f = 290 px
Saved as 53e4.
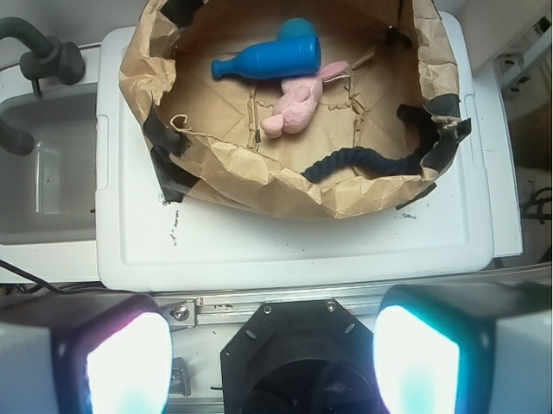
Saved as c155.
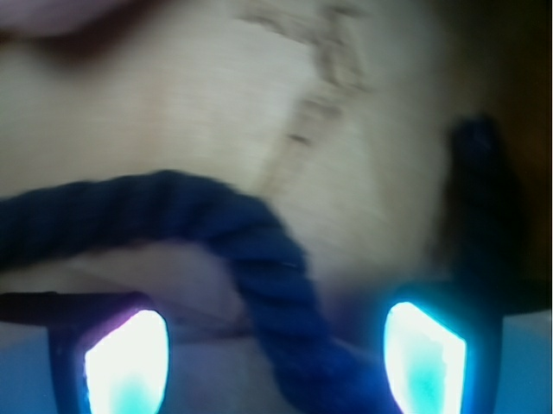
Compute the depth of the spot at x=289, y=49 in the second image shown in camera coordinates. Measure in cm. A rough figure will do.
The distance from the camera to the spot at x=289, y=49 in the second image shown comes out to 10 cm.
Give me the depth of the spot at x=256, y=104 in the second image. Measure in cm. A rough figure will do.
From the lens, the spot at x=256, y=104 in the second image is about 10 cm away.
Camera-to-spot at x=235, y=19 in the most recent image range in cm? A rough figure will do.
As far as I can tell, the spot at x=235, y=19 in the most recent image is 10 cm from the camera.
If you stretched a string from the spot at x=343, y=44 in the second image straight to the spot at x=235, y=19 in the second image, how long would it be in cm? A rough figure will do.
distance from the spot at x=343, y=44 in the second image to the spot at x=235, y=19 in the second image is roughly 4 cm
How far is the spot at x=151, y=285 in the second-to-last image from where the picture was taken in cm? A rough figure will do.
In camera coordinates, the spot at x=151, y=285 in the second-to-last image has a depth of 30 cm.
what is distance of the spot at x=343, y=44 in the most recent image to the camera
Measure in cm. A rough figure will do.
The z-distance from the camera to the spot at x=343, y=44 in the most recent image is 10 cm.
